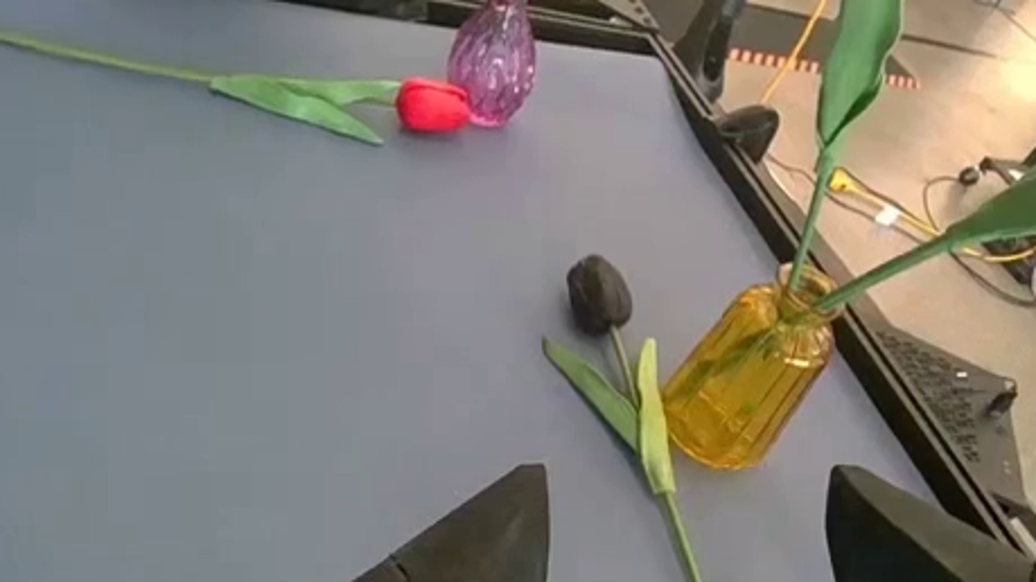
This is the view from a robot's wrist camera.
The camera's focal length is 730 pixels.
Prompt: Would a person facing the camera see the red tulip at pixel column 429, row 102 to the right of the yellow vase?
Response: yes

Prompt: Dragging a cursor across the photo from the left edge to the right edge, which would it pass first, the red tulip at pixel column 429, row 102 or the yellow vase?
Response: the red tulip

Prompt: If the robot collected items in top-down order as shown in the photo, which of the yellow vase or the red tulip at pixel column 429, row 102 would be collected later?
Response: the yellow vase

